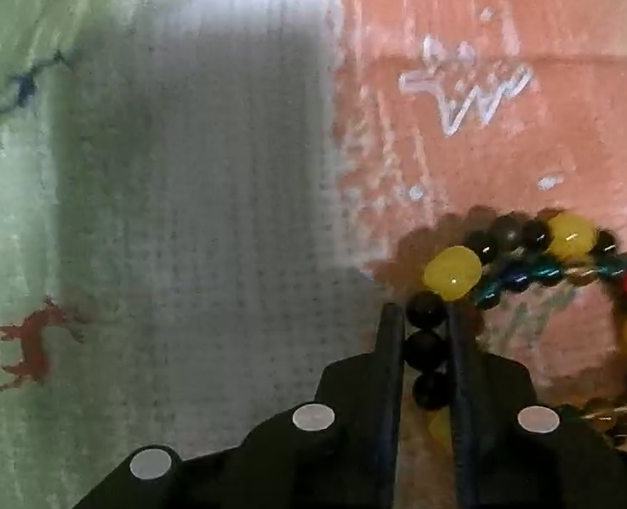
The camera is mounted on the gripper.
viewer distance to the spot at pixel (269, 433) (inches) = 3.1
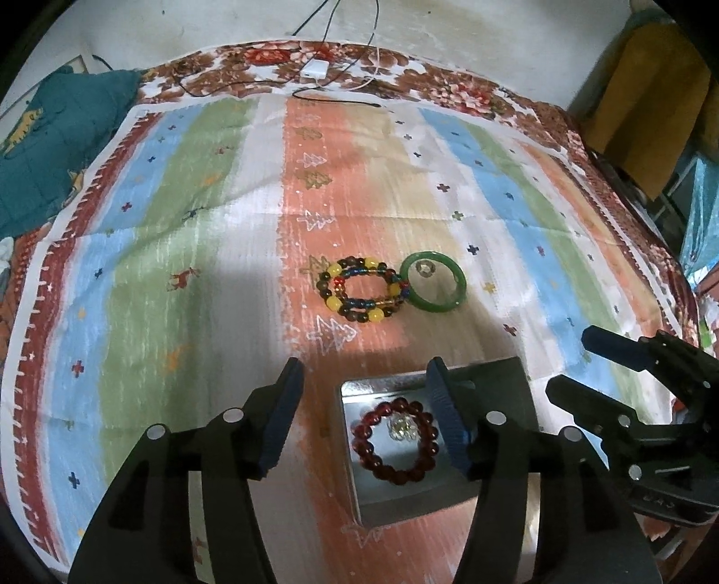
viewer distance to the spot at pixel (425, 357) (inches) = 9.6
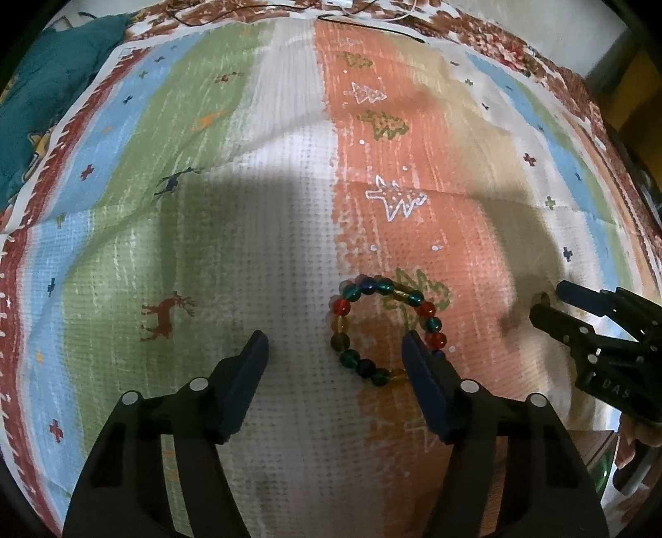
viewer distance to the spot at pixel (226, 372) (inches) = 3.1
